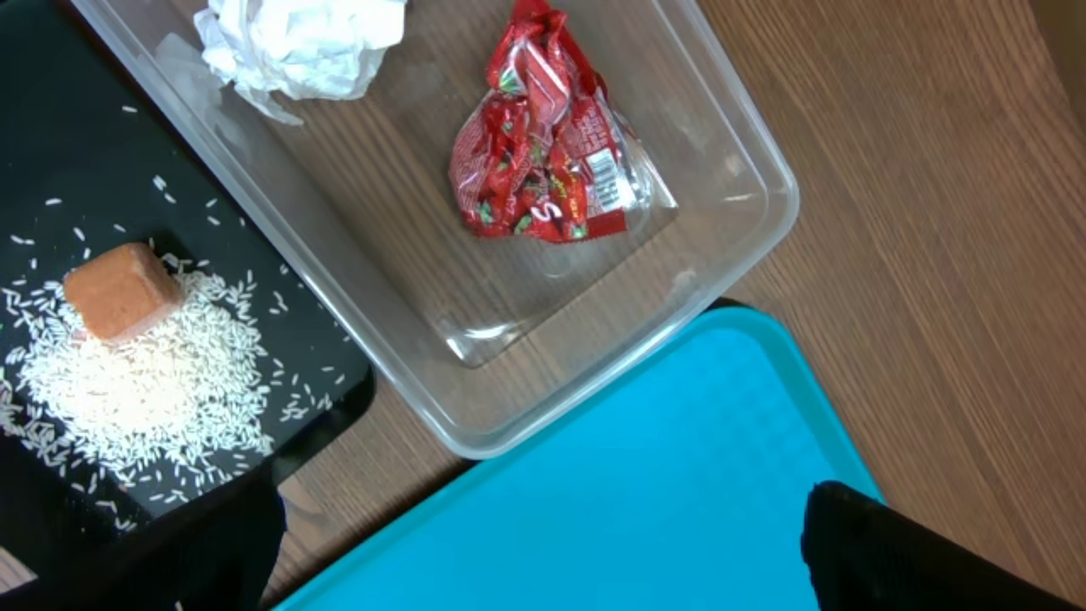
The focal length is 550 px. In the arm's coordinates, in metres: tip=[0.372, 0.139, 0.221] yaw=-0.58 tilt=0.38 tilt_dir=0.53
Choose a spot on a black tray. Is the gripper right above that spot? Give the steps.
Black tray: pixel (89, 151)
Spot straight below the gripper: (473, 320)
Offset right in the picture ~ -0.190 m
Offset up in the picture ~ 0.088 m
Picture right, in the arm's axes = (cos(yaw), sin(yaw)) = (cos(-0.58), sin(-0.58)) = (0.836, -0.548)
Picture up, in the arm's axes = (-sin(yaw), cos(yaw)) = (0.548, 0.836)
Move = offset right * picture right + offset up * picture up = -0.190 * (0.836, -0.548) + 0.088 * (0.548, 0.836) = (-0.111, 0.178) m
Goal = tip + move = (0.372, 0.139) + (-0.111, 0.178) = (0.261, 0.317) m
Distance to move = sqrt((-0.111)**2 + 0.178**2) = 0.210 m
Lined up (within 0.02 m)? 0.210 >= 0.02, so no
